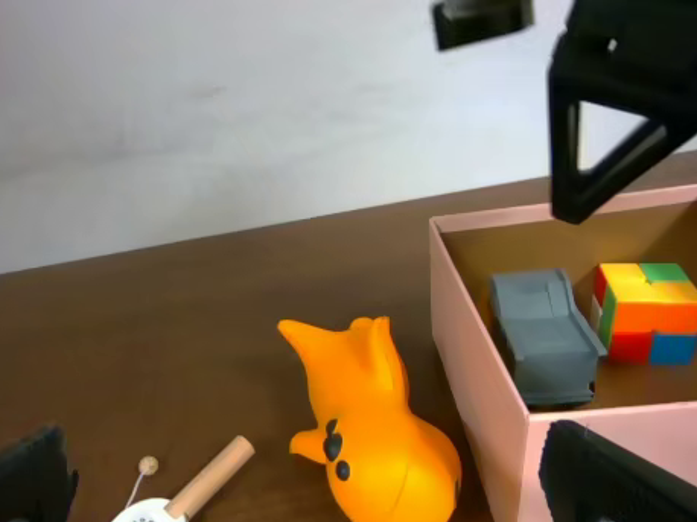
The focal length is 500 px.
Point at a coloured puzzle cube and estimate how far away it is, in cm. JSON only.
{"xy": [650, 303], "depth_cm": 30.6}
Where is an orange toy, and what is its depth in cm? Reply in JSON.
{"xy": [387, 455], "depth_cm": 22.3}
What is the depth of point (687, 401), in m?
0.298
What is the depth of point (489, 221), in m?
0.330
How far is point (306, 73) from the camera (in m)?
0.551
